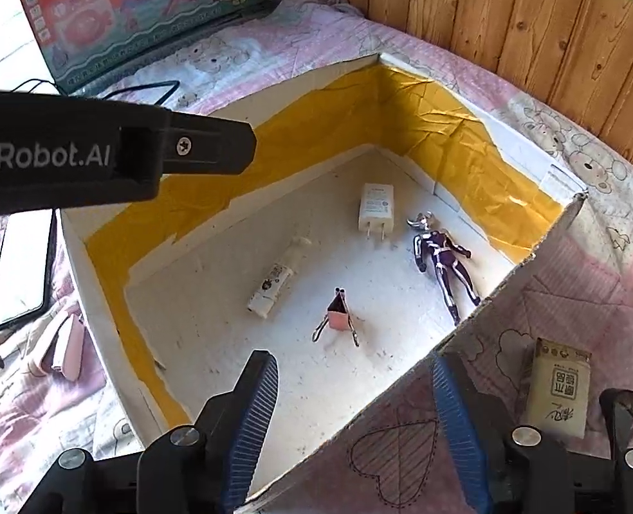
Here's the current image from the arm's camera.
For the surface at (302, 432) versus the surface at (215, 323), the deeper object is the surface at (215, 323).
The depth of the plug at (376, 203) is 34.9 centimetres.
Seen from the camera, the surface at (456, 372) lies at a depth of 10.2 centimetres.
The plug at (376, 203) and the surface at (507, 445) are 29.2 centimetres apart.
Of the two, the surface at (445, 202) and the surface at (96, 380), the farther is the surface at (445, 202).
